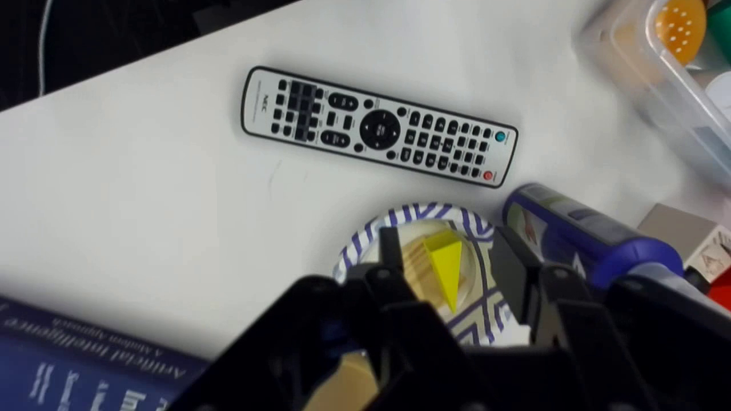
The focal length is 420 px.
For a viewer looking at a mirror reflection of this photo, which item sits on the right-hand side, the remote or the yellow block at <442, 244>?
the remote
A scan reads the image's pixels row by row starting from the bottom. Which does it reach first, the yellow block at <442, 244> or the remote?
the yellow block
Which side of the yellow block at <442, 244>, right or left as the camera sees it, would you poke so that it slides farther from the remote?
left
